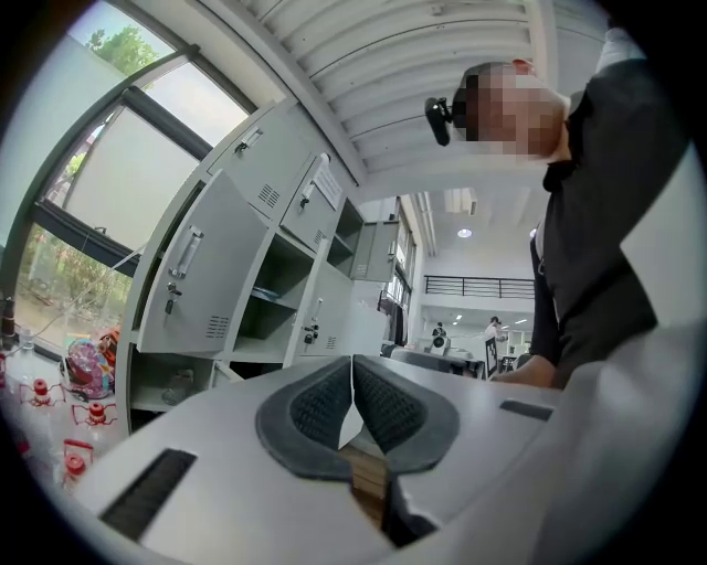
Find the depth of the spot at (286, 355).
about 1.3 ft
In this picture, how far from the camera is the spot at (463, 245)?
about 18.6 ft
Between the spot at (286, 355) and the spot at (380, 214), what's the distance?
about 8.3 ft
